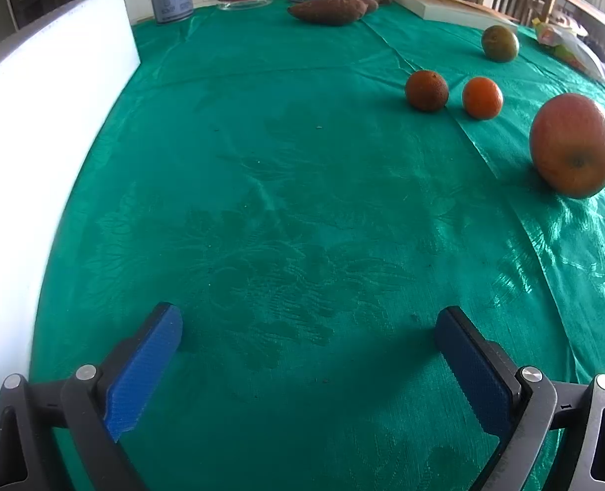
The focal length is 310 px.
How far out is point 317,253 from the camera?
13.3 centimetres

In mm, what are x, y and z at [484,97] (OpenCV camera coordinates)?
(131, -104, 173)

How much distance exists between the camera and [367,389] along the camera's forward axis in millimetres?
102

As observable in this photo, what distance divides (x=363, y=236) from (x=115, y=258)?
4.74 inches

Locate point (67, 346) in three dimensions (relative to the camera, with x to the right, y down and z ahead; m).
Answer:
(-0.109, 0.049, 0.106)

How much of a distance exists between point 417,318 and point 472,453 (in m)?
0.063

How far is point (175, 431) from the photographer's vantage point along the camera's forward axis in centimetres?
9.2

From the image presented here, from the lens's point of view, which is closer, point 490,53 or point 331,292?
point 331,292

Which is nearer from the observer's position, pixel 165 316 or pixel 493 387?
pixel 493 387

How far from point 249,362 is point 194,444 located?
1.58 inches

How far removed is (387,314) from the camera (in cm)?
11.7

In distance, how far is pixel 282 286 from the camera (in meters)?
0.124

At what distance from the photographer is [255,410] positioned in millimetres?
98

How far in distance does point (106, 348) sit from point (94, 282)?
0.116ft

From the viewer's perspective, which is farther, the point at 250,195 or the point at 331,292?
the point at 250,195

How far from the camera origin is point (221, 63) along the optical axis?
0.776 ft

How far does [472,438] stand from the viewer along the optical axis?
0.087 metres
